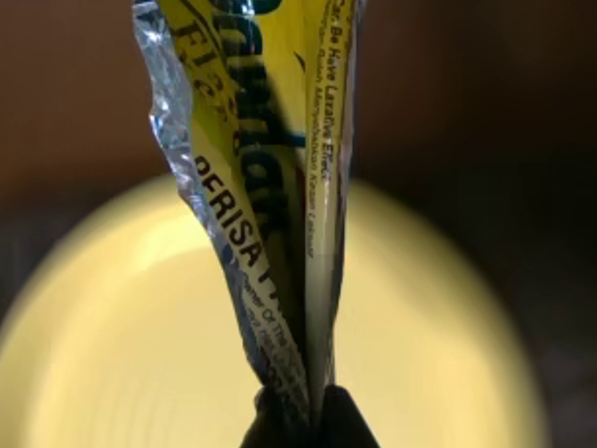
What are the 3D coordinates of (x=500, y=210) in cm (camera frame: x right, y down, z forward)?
(7.6, -0.5, 23.9)

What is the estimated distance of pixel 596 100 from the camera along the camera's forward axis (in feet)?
0.795

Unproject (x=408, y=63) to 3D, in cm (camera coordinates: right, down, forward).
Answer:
(4.5, -6.6, 25.9)

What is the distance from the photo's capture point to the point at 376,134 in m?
0.255

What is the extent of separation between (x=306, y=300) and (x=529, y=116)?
19.4 cm

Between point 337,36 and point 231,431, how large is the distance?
0.623 ft

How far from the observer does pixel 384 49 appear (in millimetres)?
262

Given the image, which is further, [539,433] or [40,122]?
[40,122]

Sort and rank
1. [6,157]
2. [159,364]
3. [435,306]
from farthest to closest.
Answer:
[6,157]
[159,364]
[435,306]

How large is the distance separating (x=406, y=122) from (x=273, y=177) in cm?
18.2

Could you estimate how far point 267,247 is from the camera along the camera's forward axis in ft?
0.263

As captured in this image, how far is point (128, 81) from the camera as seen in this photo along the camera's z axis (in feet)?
0.916

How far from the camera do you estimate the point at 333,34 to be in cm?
7.7

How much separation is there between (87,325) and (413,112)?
15.3 cm

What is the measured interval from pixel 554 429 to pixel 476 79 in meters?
0.134

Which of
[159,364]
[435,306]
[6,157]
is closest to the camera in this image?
[435,306]

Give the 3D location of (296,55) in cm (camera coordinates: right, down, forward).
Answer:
(0.0, -2.1, 7.9)

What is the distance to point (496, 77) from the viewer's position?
25.1 centimetres

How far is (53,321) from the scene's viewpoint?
241mm

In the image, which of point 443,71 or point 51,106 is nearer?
point 443,71

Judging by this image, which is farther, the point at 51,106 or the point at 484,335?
the point at 51,106

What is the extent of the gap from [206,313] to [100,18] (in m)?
0.147

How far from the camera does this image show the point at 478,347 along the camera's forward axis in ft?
0.709
